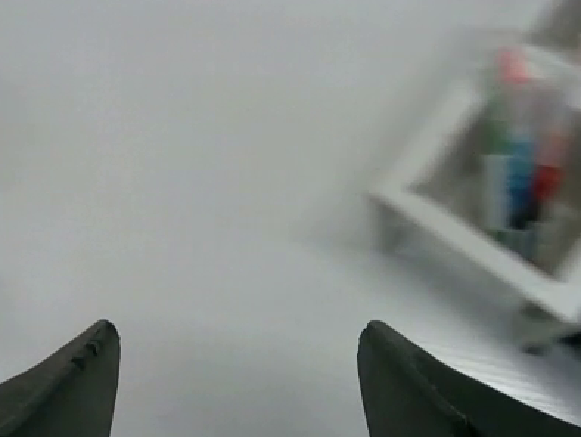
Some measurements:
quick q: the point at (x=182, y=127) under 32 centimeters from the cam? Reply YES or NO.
NO

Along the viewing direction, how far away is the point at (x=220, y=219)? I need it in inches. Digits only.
16.9

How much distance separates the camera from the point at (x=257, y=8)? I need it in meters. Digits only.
0.477

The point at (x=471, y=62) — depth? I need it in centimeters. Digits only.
42.9

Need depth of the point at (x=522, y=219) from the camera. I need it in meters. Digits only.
0.312

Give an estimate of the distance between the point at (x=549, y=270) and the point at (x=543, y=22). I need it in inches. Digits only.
5.1

